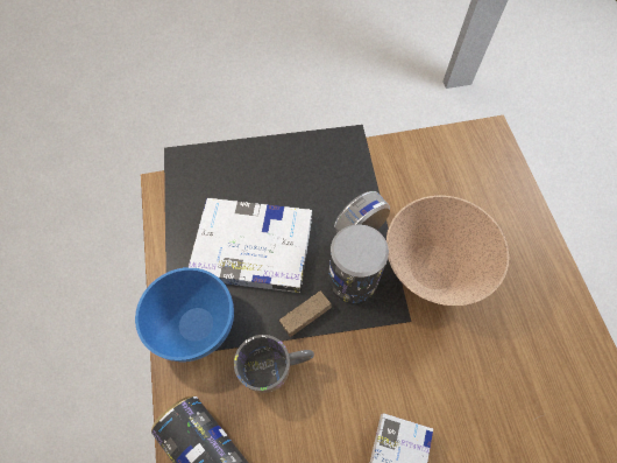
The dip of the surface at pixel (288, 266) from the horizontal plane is 0°.
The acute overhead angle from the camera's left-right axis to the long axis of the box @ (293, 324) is 36°.
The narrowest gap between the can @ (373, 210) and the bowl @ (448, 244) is 1.7 centimeters.
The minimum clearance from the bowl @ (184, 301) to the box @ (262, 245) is 1.3 centimeters.
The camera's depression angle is 62°.
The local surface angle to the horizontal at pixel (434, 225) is 54°.
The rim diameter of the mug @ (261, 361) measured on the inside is 6.3 centimeters.
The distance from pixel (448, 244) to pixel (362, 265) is 19.3 centimeters.
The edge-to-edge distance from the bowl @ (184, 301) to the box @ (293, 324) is 6.3 centimeters.
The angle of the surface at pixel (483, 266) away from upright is 35°.
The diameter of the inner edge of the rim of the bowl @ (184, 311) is 11.8 centimeters.
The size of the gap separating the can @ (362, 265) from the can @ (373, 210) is 0.8 centimeters.
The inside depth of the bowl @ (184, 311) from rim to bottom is 6.0 centimeters.
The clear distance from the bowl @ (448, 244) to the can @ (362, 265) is 0.5 centimeters.
